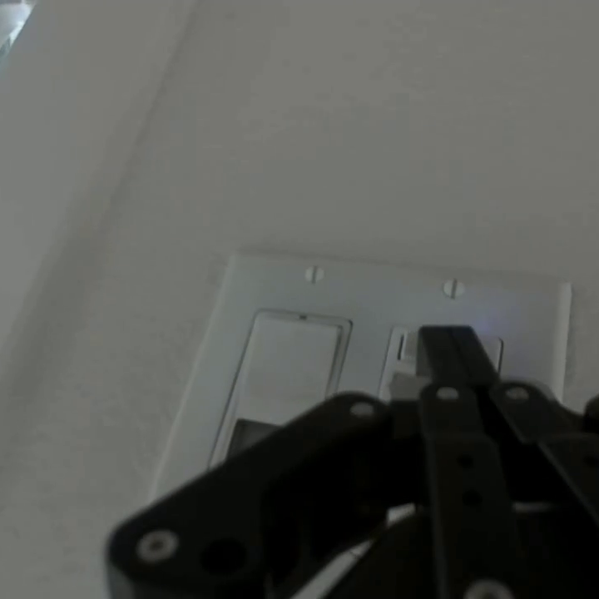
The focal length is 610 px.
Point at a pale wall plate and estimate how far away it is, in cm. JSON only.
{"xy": [370, 287], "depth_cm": 19.9}
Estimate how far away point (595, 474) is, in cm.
9.4
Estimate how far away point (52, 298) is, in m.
0.227
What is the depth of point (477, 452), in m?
0.100
